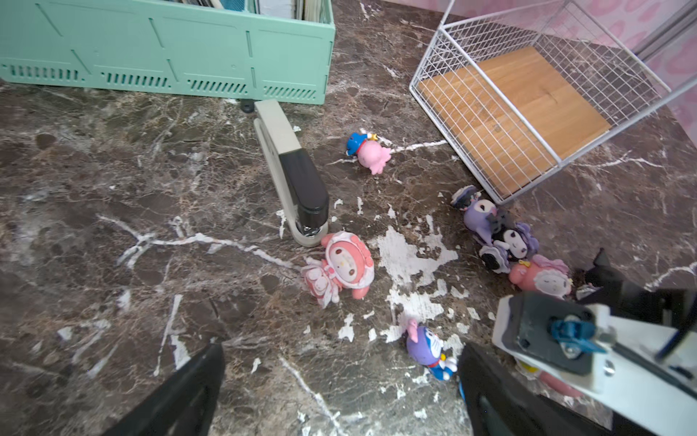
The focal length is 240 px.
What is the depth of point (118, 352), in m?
0.18
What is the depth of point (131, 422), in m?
0.06
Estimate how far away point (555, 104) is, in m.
0.39
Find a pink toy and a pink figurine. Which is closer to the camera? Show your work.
Pink toy: pixel (541, 274), depth ≈ 24.2 cm
Pink figurine: pixel (347, 268), depth ≈ 20.4 cm
Comparison: 20.4 < 24.2
Closer: pink figurine
